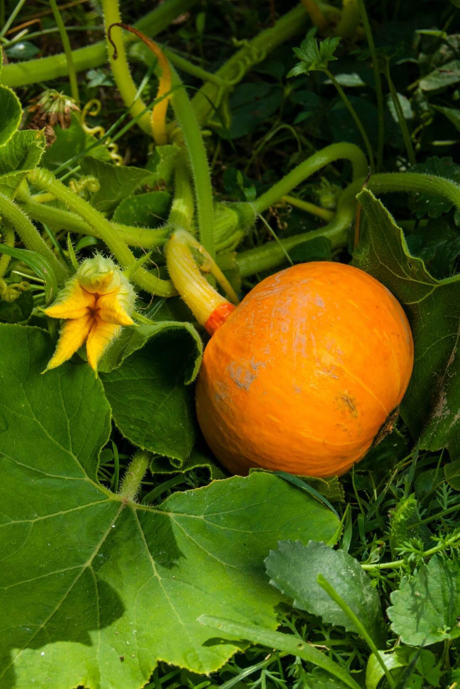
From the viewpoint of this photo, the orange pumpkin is 764 millimeters away.
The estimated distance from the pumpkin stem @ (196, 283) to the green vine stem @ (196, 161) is 123 millimeters.
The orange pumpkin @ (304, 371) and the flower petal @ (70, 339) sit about 171 millimeters from each other.
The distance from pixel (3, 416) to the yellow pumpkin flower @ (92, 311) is 112 millimeters.
